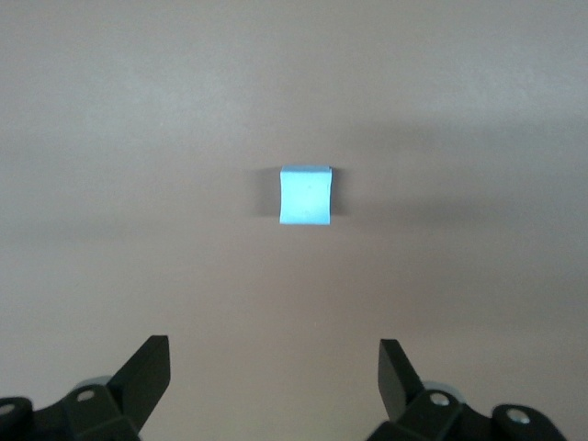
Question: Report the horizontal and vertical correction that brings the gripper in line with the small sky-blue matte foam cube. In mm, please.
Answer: Right by 20 millimetres; up by 88 millimetres.

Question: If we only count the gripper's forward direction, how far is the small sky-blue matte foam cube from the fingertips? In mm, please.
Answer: 254 millimetres.

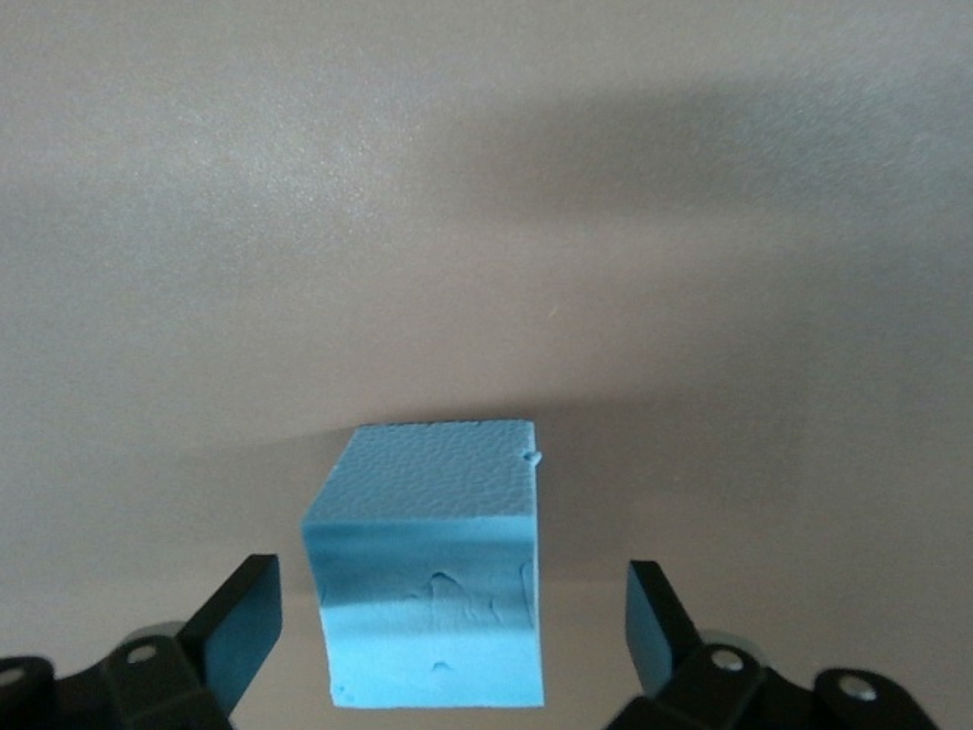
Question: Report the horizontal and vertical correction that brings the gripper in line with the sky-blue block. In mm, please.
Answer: Left by 6 millimetres; up by 29 millimetres.

